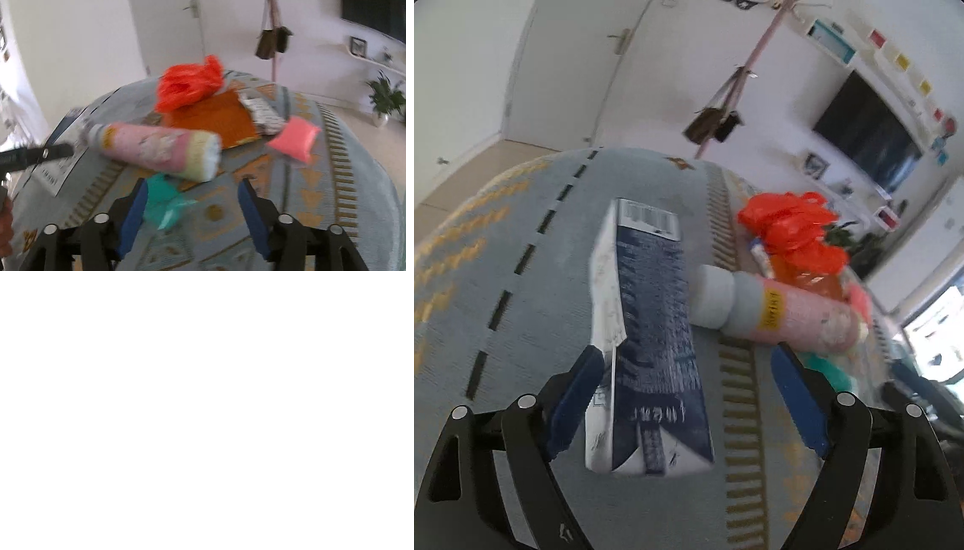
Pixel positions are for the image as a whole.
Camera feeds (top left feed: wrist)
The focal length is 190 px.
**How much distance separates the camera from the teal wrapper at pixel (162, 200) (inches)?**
Maybe 6.6 inches.

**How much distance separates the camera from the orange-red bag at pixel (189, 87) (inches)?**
Maybe 8.7 inches.

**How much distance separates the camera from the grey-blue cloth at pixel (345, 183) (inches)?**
Maybe 6.0 inches.

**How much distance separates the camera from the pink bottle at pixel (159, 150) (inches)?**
Maybe 7.0 inches.

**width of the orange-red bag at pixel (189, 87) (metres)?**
About 0.054 metres across.

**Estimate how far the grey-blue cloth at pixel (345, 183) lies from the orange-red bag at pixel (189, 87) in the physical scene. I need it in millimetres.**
It comes to 222 millimetres.

